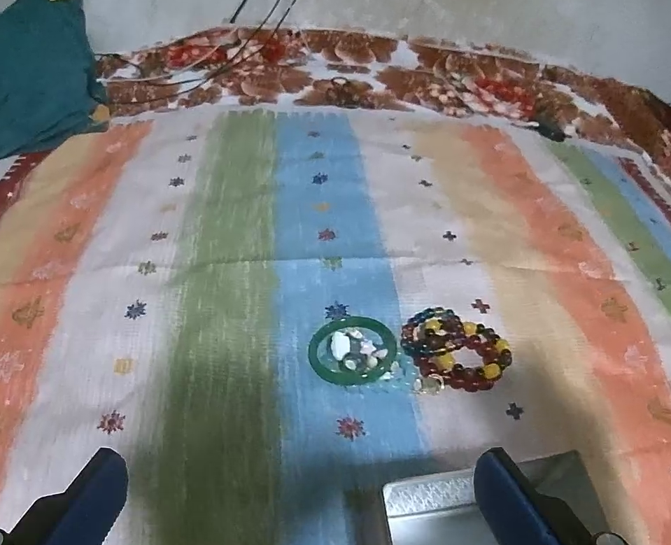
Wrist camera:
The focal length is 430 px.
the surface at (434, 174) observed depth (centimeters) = 60
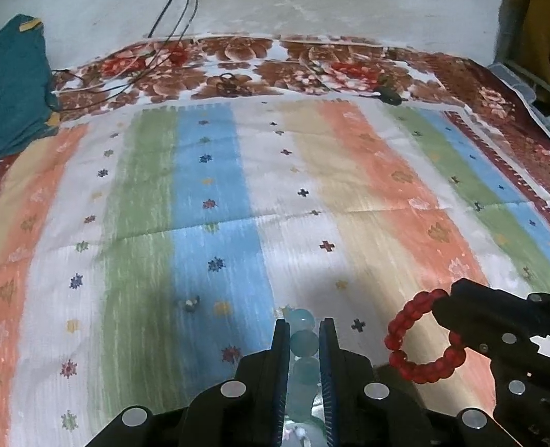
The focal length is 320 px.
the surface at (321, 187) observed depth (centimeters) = 50
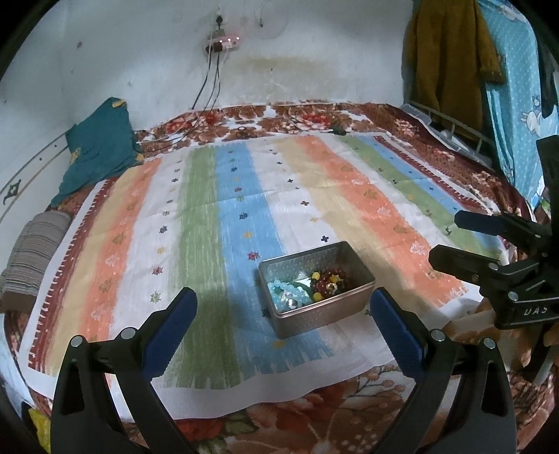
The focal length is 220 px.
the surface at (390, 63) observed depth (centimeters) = 93
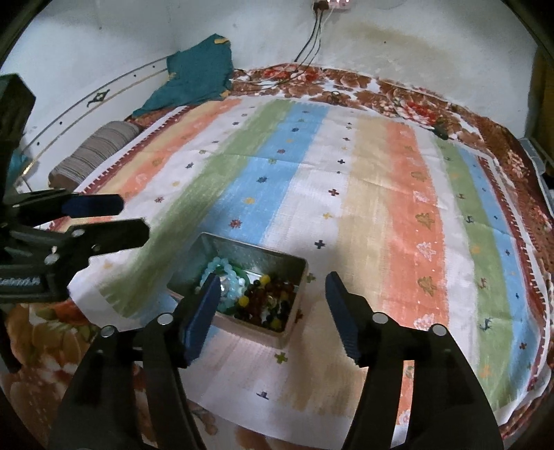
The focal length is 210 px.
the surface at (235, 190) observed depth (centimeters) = 40
